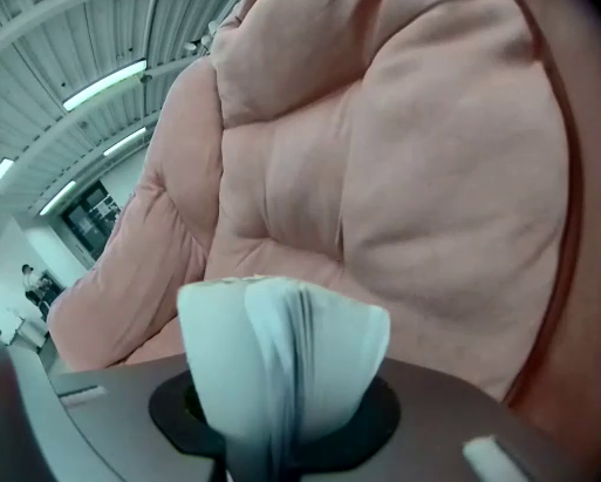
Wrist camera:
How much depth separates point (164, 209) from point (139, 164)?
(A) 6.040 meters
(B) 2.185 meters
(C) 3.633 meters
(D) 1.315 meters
(C) 3.633 meters
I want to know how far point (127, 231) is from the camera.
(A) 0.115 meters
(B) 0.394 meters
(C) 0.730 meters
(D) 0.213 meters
(D) 0.213 meters
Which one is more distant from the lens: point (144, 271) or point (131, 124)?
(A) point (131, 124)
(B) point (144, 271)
(A) point (131, 124)
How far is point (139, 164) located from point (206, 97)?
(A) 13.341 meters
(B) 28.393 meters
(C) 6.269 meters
(C) 6.269 meters
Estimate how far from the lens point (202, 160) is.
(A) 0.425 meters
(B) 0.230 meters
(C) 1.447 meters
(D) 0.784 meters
(B) 0.230 meters
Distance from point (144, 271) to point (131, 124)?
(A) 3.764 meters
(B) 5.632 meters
(B) 5.632 meters
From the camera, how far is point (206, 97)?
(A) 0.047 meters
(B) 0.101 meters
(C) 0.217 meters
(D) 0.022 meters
(C) 0.217 meters
